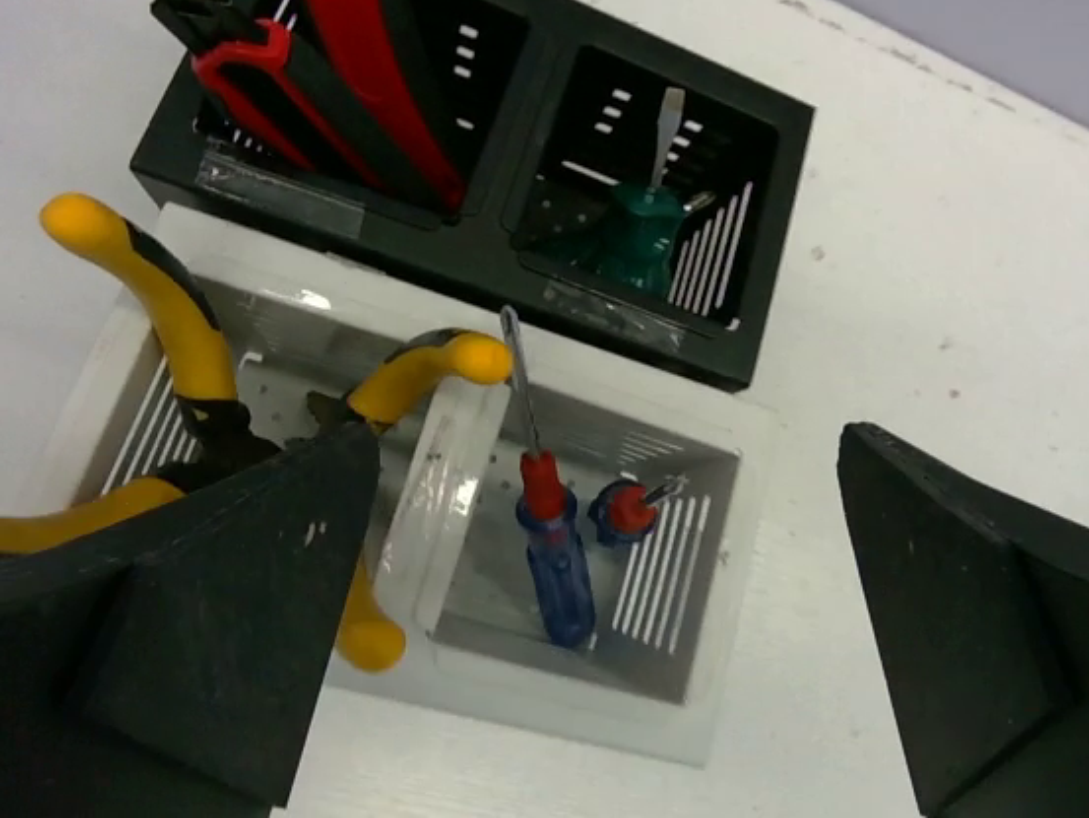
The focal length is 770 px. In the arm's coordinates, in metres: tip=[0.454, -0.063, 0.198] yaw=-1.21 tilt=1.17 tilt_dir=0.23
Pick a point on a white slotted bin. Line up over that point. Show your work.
White slotted bin: pixel (662, 610)
Spot straight below the gripper: (525, 486)
Gap right in the image ≈ 0.045 m
Gap up in the image ≈ -0.038 m
Image right, in the arm's axes = (cos(yaw), sin(yaw)) = (cos(-1.21), sin(-1.21)) = (0.353, -0.936)
Image up, in the arm's axes = (-sin(yaw), cos(yaw)) = (0.936, 0.353)
Move = gap right × image right + gap up × image up = 0.045 × (0.353, -0.936) + (-0.038) × (0.936, 0.353) = (-0.020, -0.056) m
Goal = tip + move = (0.454, -0.063) + (-0.020, -0.056) = (0.434, -0.119) m
Distance to move = √((-0.020)² + (-0.056)²) = 0.059 m
Lined up to begin with (within 0.02 m)? 0.059 ≥ 0.02, so no
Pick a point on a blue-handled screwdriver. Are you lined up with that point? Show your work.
Blue-handled screwdriver: pixel (554, 574)
Spot straight below the gripper: (525, 486)
Gap right in the image ≈ 0.013 m
Gap up in the image ≈ -0.027 m
Image right, in the arm's axes = (cos(yaw), sin(yaw)) = (cos(-1.21), sin(-1.21)) = (0.353, -0.936)
Image up, in the arm's axes = (-sin(yaw), cos(yaw)) = (0.936, 0.353)
Move = gap right × image right + gap up × image up = 0.013 × (0.353, -0.936) + (-0.027) × (0.936, 0.353) = (-0.021, -0.022) m
Goal = tip + move = (0.454, -0.063) + (-0.021, -0.022) = (0.433, -0.085) m
Distance to move = √((-0.021)² + (-0.022)²) = 0.030 m
Lined up (within 0.02 m)? 0.030 ≥ 0.02, so no
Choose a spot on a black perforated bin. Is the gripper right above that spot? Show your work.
Black perforated bin: pixel (776, 148)
Spot straight below the gripper: (525, 486)
Gap right in the image ≈ 0.078 m
Gap up in the image ≈ 0.113 m
Image right, in the arm's axes = (cos(yaw), sin(yaw)) = (cos(-1.21), sin(-1.21)) = (0.353, -0.936)
Image up, in the arm's axes = (-sin(yaw), cos(yaw)) = (0.936, 0.353)
Move = gap right × image right + gap up × image up = 0.078 × (0.353, -0.936) + 0.113 × (0.936, 0.353) = (0.133, -0.033) m
Goal = tip + move = (0.454, -0.063) + (0.133, -0.033) = (0.587, -0.096) m
Distance to move = √(0.133² + (-0.033)²) = 0.137 m
Lined up (within 0.02 m)? 0.137 ≥ 0.02, so no
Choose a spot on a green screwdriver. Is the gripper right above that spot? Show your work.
Green screwdriver: pixel (646, 237)
Spot straight below the gripper: (525, 486)
Gap right in the image ≈ 0.039 m
Gap up in the image ≈ 0.086 m
Image right, in the arm's axes = (cos(yaw), sin(yaw)) = (cos(-1.21), sin(-1.21)) = (0.353, -0.936)
Image up, in the arm's axes = (-sin(yaw), cos(yaw)) = (0.936, 0.353)
Move = gap right × image right + gap up × image up = 0.039 × (0.353, -0.936) + 0.086 × (0.936, 0.353) = (0.094, -0.006) m
Goal = tip + move = (0.454, -0.063) + (0.094, -0.006) = (0.548, -0.069) m
Distance to move = √(0.094² + (-0.006)²) = 0.094 m
Lined up (within 0.02 m)? 0.094 ≥ 0.02, so no
